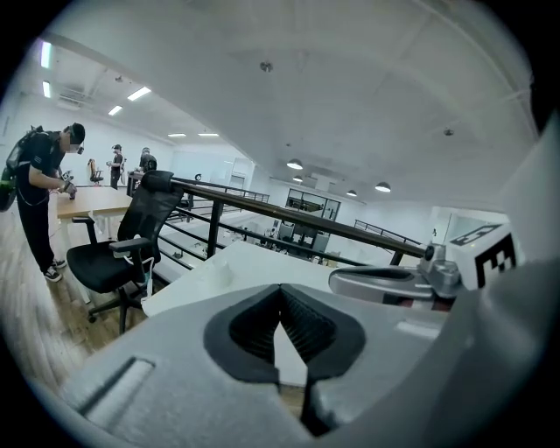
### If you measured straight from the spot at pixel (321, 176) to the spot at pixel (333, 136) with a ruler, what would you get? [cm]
285.2

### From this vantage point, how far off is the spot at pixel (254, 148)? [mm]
3976

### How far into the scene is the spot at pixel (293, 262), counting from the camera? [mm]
680

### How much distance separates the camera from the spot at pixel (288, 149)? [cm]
470.8

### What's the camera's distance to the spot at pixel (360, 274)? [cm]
12.0

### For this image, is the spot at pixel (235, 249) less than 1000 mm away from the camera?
Yes.

